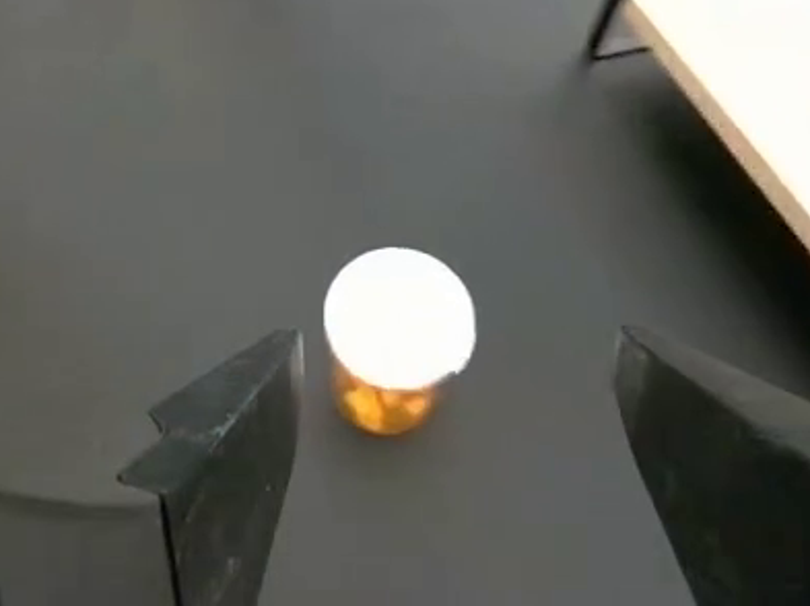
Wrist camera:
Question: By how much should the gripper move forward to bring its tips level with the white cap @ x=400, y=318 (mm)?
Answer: about 88 mm

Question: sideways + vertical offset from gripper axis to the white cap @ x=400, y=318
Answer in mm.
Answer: 8 mm to the left / 39 mm down

